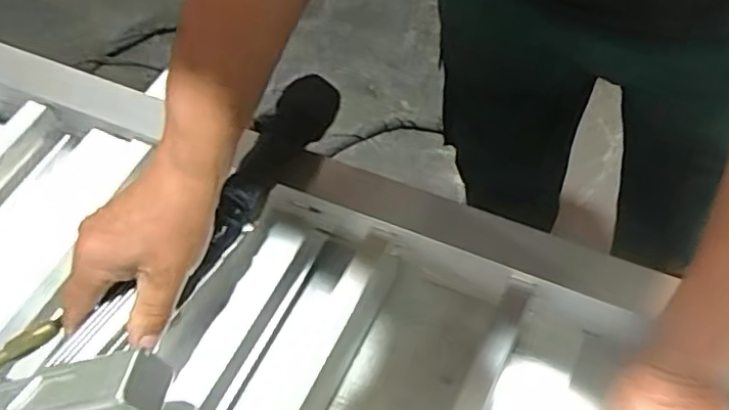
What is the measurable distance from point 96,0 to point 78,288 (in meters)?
1.753

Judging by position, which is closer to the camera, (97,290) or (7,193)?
(97,290)

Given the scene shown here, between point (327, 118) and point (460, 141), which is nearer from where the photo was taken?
point (327, 118)

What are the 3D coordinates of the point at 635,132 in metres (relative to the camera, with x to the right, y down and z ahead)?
(0.287, -0.077, 0.621)

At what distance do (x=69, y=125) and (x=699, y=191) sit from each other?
61.5 cm

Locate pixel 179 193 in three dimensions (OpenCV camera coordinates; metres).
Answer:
(-0.111, -0.006, 0.402)

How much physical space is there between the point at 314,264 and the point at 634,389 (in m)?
0.294

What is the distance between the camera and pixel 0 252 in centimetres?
62.3

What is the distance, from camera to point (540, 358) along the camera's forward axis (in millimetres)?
480

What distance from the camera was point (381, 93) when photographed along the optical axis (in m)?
1.506

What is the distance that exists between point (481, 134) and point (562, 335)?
344mm

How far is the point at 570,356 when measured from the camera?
47.1cm

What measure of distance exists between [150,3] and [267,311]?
172.6cm

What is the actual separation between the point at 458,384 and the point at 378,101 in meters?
1.086

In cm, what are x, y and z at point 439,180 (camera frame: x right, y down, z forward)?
(17.9, -5.6, 142.1)

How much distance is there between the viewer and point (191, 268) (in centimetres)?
42.6

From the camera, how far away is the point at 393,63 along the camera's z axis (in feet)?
5.081

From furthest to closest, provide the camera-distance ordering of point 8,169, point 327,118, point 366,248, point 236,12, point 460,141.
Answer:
point 460,141
point 8,169
point 327,118
point 366,248
point 236,12

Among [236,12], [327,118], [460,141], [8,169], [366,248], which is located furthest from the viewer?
[460,141]

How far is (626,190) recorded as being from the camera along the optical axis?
0.684 m

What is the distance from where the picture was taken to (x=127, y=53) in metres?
1.660

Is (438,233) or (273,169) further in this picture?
(438,233)

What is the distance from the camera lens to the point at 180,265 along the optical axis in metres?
0.411
